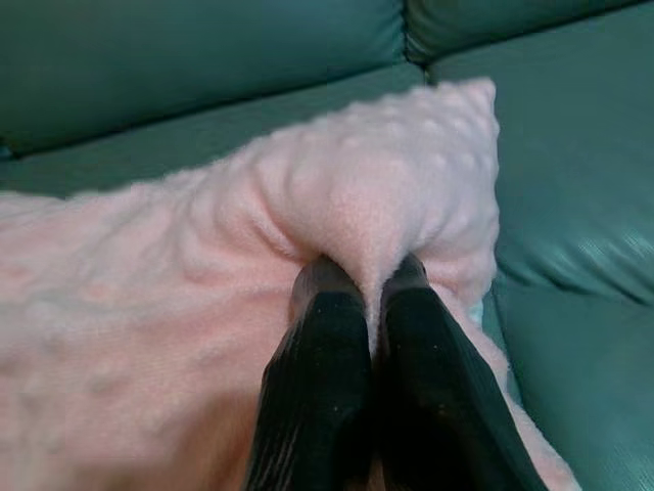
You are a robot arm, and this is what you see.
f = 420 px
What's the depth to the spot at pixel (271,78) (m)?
roughly 0.462 m
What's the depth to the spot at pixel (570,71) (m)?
roughly 0.364 m
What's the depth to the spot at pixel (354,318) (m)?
roughly 0.068 m
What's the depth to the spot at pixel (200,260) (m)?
roughly 0.119 m
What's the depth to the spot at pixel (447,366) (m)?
roughly 0.060 m
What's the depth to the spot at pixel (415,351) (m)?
roughly 0.063 m
